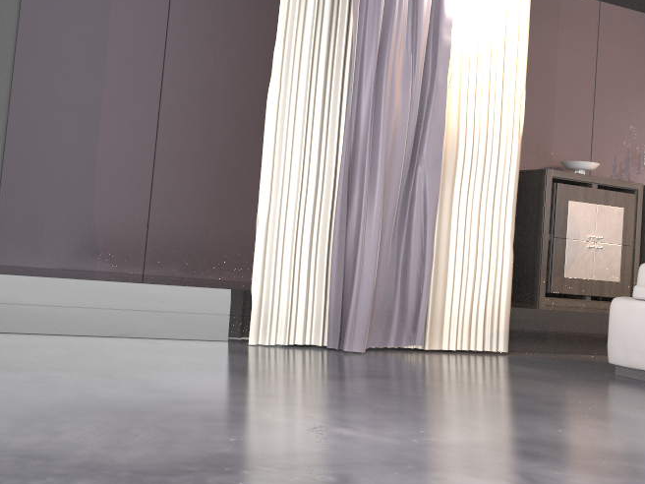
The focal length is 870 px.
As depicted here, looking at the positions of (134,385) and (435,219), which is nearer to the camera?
(134,385)

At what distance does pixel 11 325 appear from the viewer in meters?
4.43

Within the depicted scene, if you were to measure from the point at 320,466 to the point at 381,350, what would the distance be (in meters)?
3.05

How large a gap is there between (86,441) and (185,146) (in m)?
3.81

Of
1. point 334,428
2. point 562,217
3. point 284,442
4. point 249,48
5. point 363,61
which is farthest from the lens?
point 562,217

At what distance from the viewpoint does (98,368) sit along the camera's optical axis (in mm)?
3578

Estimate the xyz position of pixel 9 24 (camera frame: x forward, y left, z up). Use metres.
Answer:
(5.33, 1.99, 1.38)

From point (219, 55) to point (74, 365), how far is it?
10.1 ft

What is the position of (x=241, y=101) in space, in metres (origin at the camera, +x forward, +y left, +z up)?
(6.14, 0.58, 1.00)

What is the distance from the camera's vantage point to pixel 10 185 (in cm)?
536

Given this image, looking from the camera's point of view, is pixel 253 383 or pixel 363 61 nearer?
pixel 253 383

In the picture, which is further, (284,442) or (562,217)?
(562,217)

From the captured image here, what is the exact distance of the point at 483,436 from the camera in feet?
9.81

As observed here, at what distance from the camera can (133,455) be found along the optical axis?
2.23m

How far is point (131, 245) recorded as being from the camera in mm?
5770

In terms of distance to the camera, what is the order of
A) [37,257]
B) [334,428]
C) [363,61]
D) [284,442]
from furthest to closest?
[37,257], [363,61], [334,428], [284,442]

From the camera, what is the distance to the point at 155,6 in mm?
5792

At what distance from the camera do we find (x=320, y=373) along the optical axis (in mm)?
4104

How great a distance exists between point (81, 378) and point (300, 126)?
2.28 metres

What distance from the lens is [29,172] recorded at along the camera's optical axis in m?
5.41

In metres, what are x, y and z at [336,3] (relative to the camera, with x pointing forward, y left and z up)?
(5.18, -0.09, 1.43)

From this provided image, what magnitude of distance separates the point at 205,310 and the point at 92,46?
1.97 metres

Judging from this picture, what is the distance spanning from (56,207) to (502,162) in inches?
115
